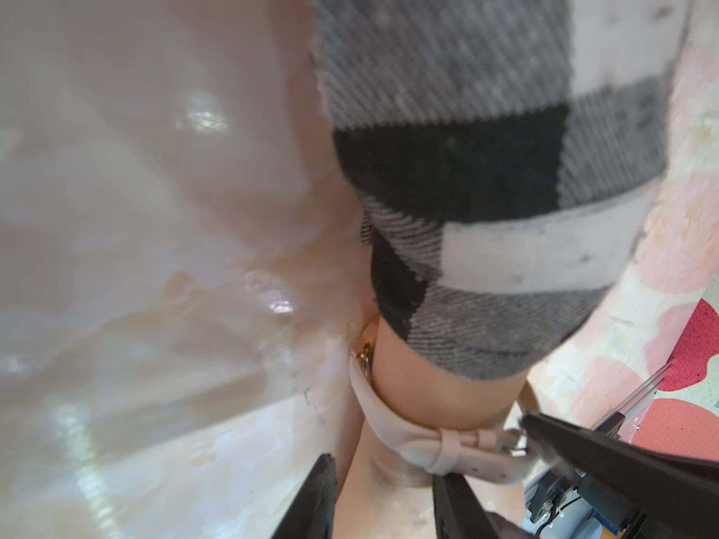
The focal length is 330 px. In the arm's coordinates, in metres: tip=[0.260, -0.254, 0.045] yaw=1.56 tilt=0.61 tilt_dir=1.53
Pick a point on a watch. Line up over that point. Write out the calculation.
Watch: at (406, 434)
Going straight down, the gripper lands at: (338, 397)
Error right in the picture: about 0.003 m
Error up in the picture: about 0.017 m (measured in the arm's xy plane; from this camera angle, the point appears below the landing spot)
Picture right, in the arm's axes = (cos(yaw), sin(yaw)) = (cos(1.56), sin(1.56)) = (0.011, 1.000)
Picture up, in the arm's axes = (-sin(yaw), cos(yaw)) = (-1.000, 0.011)
Move = error right * picture right + error up * picture up = 0.003 * (0.011, 1.000) + 0.017 * (-1.000, 0.011) = (-0.017, 0.003) m
Target = tip + move = (0.260, -0.254) + (-0.017, 0.003) = (0.243, -0.251) m
Length of the move = sqrt((-0.017)^2 + 0.003^2) = 0.017 m
Already lined up (within 0.02 m)? 0.017 < 0.02, so yes
